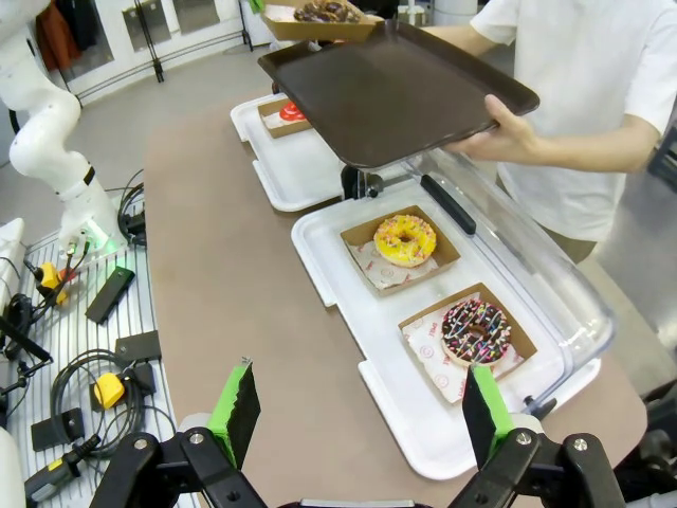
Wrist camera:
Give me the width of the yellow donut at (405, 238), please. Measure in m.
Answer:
0.090 m
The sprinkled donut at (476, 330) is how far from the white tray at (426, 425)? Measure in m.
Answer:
0.135 m
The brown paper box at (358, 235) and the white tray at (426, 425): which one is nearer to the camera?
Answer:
the white tray
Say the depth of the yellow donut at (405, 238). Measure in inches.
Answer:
23.3 in
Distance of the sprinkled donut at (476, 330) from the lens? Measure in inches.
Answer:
18.3 in
